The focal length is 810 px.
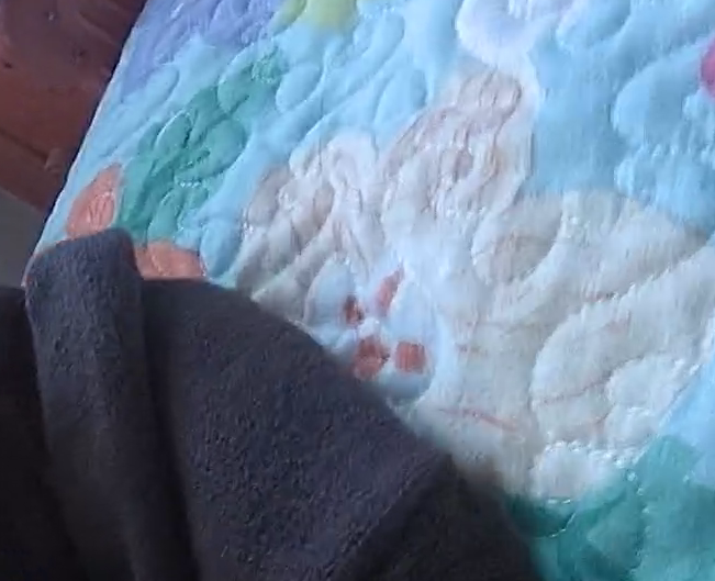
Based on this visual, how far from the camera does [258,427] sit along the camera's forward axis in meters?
0.169

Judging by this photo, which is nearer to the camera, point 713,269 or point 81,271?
point 713,269

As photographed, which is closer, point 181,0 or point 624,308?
point 624,308

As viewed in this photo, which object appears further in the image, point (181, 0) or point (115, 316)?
point (181, 0)

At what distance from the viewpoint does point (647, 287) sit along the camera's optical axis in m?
0.154

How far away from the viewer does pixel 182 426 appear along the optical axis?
0.176 m

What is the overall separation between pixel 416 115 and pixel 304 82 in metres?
0.063

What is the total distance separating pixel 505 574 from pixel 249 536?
50mm

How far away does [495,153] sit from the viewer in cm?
19.7

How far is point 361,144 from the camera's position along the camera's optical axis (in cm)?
23.6

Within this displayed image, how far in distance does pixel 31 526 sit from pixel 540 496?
11.9cm

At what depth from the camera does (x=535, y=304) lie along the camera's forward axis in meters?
0.171

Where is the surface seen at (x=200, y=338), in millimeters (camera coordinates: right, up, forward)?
(-37, -11, 193)

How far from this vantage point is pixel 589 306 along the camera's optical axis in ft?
0.529

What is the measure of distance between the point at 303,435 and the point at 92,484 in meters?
0.052

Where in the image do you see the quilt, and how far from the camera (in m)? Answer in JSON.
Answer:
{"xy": [712, 211], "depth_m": 0.151}

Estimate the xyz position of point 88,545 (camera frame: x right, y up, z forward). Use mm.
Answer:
(-60, -56, 171)

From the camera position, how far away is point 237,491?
0.525 feet
